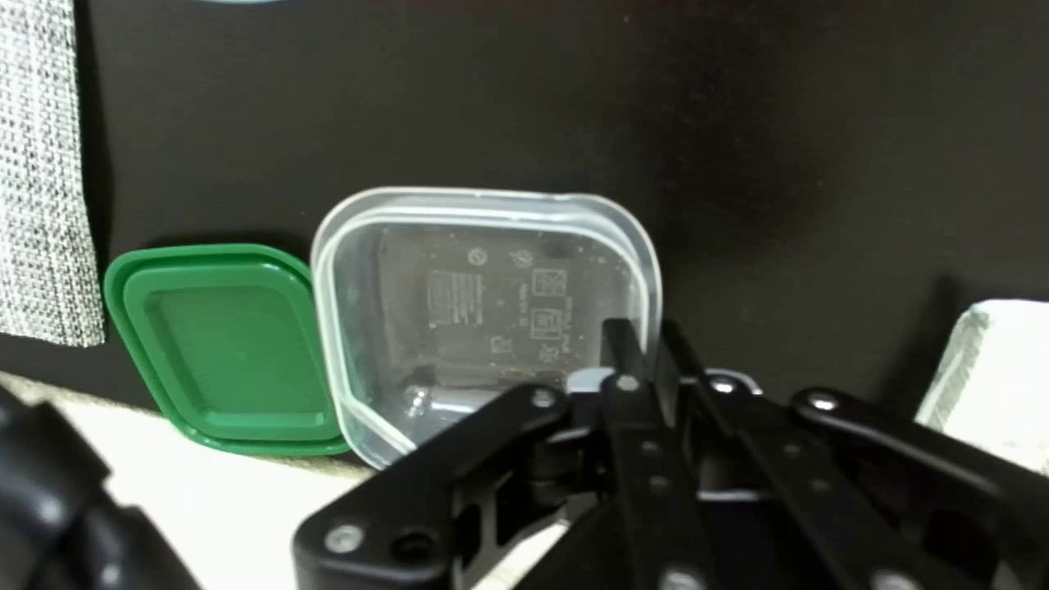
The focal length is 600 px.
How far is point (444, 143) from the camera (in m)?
0.174
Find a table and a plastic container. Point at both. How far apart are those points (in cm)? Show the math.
Table: at (778, 163), depth ≈ 16.0 cm
Plastic container: at (488, 318), depth ≈ 19.1 cm
Difference across the image ≈ 9.0 cm
Depth difference = 19.1 - 16.0 = 3.1 cm
Straight-line distance = sqrt(difference across the image^2 + depth difference^2) = sqrt(9.0^2 + 3.1^2) = 9.5 cm
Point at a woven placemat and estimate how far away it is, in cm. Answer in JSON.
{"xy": [41, 181], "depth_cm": 20.3}
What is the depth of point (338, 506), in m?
0.090
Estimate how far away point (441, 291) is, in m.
0.189
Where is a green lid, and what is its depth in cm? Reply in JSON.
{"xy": [238, 353], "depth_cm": 22.2}
